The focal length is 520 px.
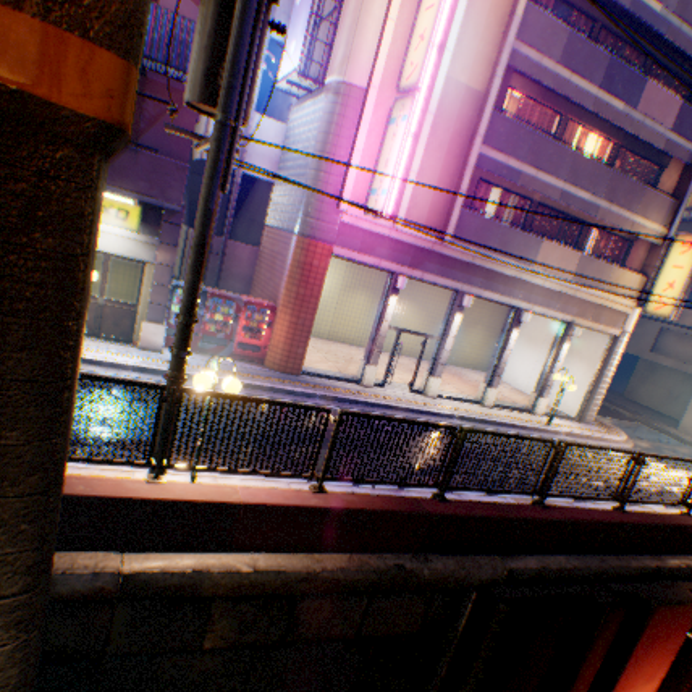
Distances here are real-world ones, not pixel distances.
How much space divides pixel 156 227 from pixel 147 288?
1768 mm

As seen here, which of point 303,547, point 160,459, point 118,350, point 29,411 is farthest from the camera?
point 118,350

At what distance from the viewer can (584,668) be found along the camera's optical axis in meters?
8.92

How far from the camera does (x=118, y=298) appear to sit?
719 inches

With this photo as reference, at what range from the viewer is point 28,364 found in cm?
316

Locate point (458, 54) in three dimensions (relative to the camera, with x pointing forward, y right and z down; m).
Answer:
(17.10, 3.51, -8.91)

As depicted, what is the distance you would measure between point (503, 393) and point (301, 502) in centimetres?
2040

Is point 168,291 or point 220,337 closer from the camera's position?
point 168,291

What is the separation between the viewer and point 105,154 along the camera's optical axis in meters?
3.42

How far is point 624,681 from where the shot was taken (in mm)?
9630

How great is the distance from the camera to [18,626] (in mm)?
3561

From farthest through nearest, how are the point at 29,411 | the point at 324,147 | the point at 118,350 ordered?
1. the point at 324,147
2. the point at 118,350
3. the point at 29,411

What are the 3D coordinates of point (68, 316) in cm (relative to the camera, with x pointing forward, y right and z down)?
(325, -169, -16)

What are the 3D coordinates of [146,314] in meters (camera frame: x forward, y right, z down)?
(15.87, -5.97, -0.85)

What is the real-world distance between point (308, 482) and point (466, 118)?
13.3 meters

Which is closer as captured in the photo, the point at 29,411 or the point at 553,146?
the point at 29,411

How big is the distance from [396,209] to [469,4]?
20.4 feet

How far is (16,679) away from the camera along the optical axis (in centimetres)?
367

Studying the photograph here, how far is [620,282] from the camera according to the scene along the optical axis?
2185 centimetres

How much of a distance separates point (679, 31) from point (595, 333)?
452 inches

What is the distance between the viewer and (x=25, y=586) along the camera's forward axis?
351cm

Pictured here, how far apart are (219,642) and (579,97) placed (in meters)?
20.0
